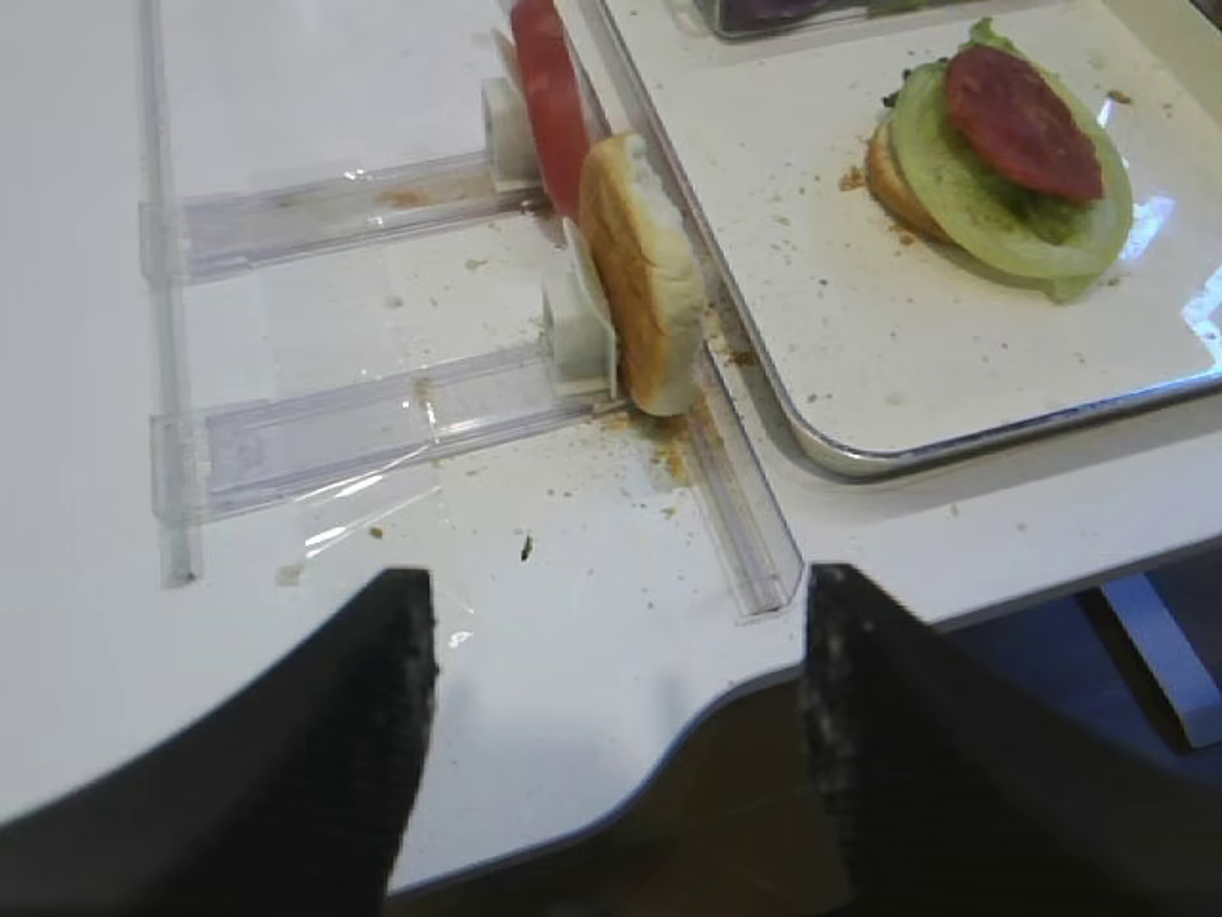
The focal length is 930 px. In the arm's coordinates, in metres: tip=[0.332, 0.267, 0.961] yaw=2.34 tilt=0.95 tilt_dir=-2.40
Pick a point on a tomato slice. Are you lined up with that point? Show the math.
Tomato slice: at (547, 106)
Spot straight below the gripper: (593, 832)
Error right in the picture ≈ -0.016 m
Error up in the picture ≈ 0.216 m
Picture right, in the arm's axes = (cos(yaw), sin(yaw)) = (cos(2.34), sin(2.34)) = (-0.696, 0.718)
Picture up, in the arm's axes = (-sin(yaw), cos(yaw)) = (-0.718, -0.696)
Move = error right · picture right + error up · picture up = -0.016 · (-0.696, 0.718) + 0.216 · (-0.718, -0.696) = (-0.144, -0.162) m
Goal = tip + move = (0.332, 0.267) + (-0.144, -0.162) = (0.188, 0.105) m
Length of the move = √((-0.144)² + (-0.162)²) = 0.217 m
Lined up (within 0.02 m)? 0.217 ≥ 0.02, so no
